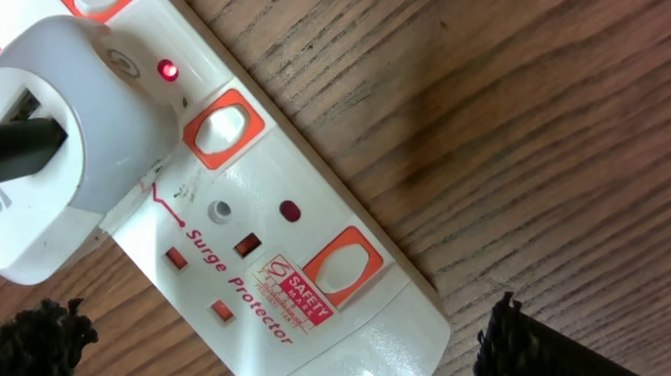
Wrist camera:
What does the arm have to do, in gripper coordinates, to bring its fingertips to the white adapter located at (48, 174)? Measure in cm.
You'd move 5.3 centimeters left, 3.1 centimeters up and 1.4 centimeters forward.
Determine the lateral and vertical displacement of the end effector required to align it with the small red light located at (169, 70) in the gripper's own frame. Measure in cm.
Shift 3.3 centimeters left and 4.7 centimeters up.
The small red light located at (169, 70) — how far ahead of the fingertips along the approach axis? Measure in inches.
Estimated 2.0 inches.
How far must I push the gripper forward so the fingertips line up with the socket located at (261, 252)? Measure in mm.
34 millimeters forward.
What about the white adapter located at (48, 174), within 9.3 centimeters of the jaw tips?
Yes
